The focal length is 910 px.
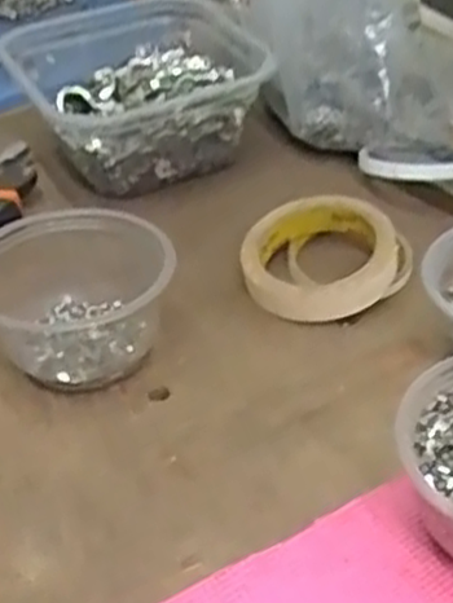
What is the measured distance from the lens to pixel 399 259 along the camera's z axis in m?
0.573

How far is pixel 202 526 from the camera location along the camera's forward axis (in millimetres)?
450

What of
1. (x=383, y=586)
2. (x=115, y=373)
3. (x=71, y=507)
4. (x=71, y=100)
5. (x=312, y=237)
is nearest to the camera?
(x=383, y=586)

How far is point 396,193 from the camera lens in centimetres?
67.2

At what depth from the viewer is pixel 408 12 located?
0.716m

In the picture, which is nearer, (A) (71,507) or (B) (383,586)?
(B) (383,586)

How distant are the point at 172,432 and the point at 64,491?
0.066 metres

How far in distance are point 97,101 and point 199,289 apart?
0.179m

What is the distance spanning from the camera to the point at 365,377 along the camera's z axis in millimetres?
524

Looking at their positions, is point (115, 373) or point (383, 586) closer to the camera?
point (383, 586)

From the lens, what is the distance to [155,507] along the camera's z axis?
0.459m

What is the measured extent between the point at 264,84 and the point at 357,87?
0.243ft

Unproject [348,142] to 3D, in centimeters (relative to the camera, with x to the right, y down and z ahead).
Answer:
(9.4, -12.0, 70.4)

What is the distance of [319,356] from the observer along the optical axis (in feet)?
1.774

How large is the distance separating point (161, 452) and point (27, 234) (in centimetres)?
15.7

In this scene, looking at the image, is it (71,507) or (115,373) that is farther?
(115,373)

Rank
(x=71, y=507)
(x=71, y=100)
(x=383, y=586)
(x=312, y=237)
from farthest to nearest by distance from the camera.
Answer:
(x=71, y=100), (x=312, y=237), (x=71, y=507), (x=383, y=586)

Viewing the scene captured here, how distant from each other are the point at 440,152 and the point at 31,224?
317 mm

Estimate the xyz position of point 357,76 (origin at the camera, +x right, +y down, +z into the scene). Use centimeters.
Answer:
(10.1, -17.1, 70.9)

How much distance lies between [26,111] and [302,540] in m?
0.495

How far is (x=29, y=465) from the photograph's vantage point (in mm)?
489

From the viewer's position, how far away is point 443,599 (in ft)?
1.285

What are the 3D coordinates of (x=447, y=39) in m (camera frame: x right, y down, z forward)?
(0.211, -0.248, 0.879)
